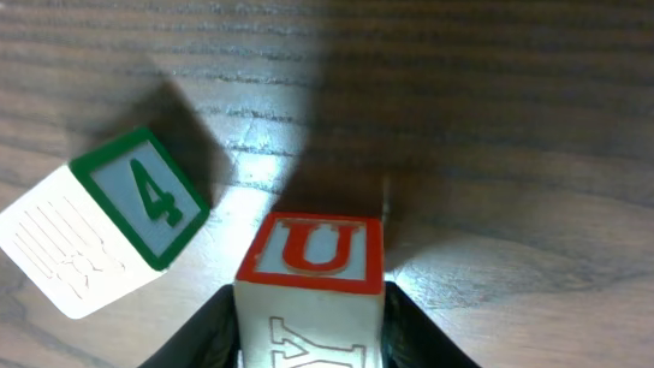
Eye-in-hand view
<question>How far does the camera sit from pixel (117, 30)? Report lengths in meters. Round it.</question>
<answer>about 0.09m</answer>
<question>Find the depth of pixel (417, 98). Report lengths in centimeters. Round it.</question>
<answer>about 9cm</answer>
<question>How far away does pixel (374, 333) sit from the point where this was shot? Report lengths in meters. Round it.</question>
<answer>about 0.08m</answer>
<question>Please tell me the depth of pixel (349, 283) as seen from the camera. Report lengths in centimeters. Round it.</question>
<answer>about 8cm</answer>
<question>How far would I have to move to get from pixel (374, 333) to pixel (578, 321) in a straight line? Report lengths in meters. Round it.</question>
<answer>about 0.06m</answer>
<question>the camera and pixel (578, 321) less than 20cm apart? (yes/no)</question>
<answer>yes</answer>
